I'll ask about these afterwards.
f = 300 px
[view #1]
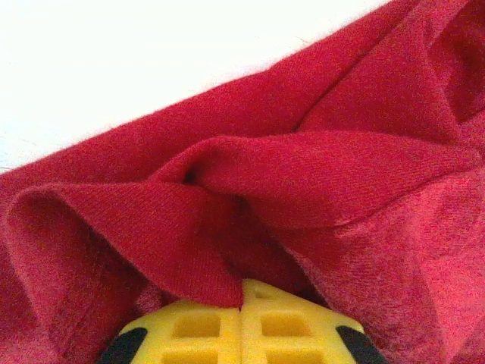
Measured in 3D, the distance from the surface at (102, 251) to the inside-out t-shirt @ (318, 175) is 5 centimetres.
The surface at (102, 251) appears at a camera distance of 7 centimetres.
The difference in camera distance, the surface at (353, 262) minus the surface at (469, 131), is -5 centimetres.
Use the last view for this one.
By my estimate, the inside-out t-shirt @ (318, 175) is 7 centimetres from the camera.
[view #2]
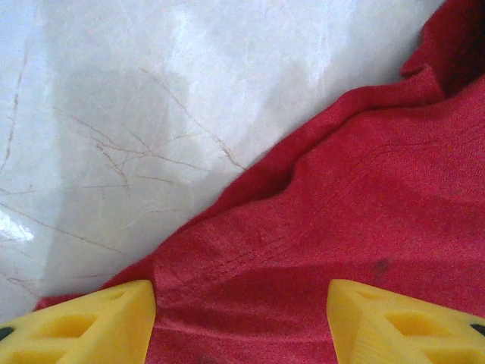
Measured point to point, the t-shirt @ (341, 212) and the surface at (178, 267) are 6 centimetres apart.
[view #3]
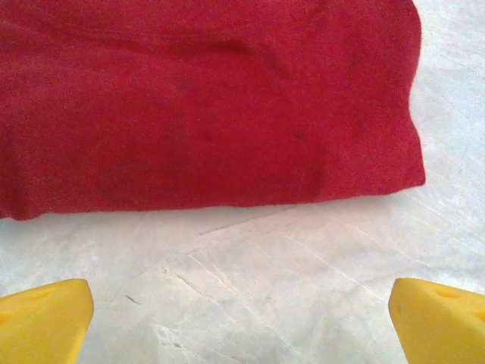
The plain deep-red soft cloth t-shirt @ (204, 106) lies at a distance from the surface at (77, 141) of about 5 centimetres.
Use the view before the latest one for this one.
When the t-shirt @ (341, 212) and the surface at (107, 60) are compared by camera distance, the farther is the t-shirt @ (341, 212).
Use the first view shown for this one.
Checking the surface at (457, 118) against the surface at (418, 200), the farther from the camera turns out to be the surface at (457, 118).
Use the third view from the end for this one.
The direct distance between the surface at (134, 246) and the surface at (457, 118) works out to 13 centimetres.
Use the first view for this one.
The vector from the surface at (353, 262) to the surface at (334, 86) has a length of 6 centimetres.
